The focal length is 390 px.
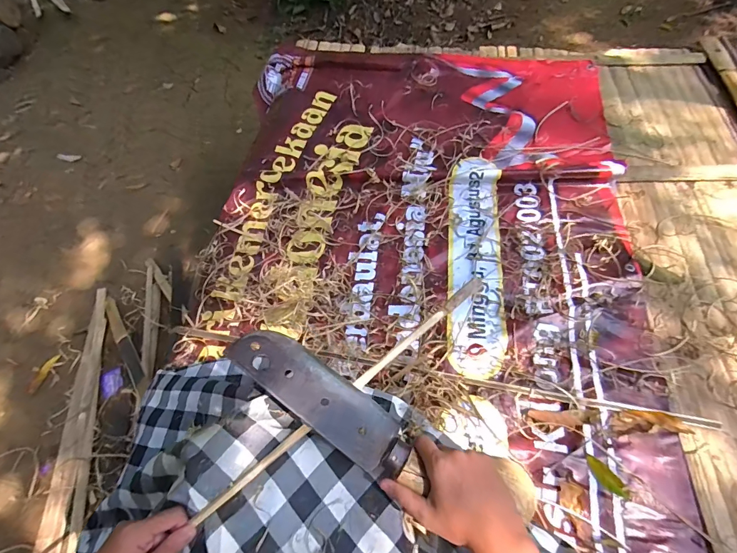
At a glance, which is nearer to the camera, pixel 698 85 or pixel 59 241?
pixel 698 85

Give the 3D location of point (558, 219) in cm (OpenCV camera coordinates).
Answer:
(39.0, -11.7, 79.4)

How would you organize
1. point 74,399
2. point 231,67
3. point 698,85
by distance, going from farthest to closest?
point 231,67, point 74,399, point 698,85

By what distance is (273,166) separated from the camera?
3.063 feet

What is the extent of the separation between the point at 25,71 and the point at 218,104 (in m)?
1.190

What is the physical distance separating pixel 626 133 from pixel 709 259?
358 mm

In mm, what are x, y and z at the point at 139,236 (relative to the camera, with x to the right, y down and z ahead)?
(-841, -148, 1418)

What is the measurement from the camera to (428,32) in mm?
2031

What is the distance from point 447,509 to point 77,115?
2.234m

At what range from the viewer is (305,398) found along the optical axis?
437 millimetres

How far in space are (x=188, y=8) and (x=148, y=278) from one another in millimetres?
1832

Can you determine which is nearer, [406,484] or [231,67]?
[406,484]

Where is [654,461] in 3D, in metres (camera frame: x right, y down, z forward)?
(0.408, 0.264, 0.551)

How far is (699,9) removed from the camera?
2.004 m

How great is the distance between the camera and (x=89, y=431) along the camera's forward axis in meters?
1.081

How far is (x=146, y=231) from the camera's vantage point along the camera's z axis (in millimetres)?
1433

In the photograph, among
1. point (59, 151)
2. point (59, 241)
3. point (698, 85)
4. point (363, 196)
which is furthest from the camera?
point (59, 151)

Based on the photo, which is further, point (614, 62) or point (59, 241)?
point (59, 241)

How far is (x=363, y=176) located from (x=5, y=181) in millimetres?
1697

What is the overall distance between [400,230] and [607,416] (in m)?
0.482

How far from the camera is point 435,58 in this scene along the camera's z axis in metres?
1.063

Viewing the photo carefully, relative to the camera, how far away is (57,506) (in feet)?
3.280

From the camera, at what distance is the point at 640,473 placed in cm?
54.5
